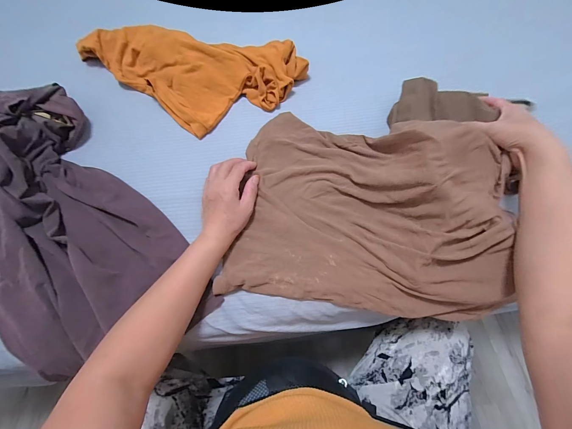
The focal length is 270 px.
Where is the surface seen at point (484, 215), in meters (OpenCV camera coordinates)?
(0.248, 0.001, 0.338)

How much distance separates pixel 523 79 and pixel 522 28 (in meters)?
0.151

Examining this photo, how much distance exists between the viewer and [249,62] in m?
0.492

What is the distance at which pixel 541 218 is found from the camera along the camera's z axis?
0.310 m

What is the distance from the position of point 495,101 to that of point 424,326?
1.243 ft

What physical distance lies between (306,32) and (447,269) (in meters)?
0.788

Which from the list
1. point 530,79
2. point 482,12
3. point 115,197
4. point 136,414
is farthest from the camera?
point 482,12

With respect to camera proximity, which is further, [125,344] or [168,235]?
[168,235]

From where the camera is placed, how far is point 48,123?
43.6 cm

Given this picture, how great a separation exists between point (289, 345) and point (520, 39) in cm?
97.1

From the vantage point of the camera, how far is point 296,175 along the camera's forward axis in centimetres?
43.5

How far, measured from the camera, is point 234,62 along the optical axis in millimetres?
485

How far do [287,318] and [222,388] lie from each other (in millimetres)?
237

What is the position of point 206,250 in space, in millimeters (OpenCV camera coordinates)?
(-107, 49, 365)

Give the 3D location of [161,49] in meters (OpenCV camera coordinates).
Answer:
(-0.230, -0.306, 0.501)

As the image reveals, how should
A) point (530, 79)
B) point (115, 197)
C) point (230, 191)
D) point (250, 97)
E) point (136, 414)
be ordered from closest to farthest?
point (136, 414)
point (230, 191)
point (115, 197)
point (250, 97)
point (530, 79)

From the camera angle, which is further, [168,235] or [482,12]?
[482,12]

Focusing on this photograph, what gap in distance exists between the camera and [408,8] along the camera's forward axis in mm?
761

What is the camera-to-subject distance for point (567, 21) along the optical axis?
58.6cm

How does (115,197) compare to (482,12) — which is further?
(482,12)

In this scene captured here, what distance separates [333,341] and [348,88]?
0.791 metres

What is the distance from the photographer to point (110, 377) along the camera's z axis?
0.857ft

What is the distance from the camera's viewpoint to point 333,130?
92.2 cm
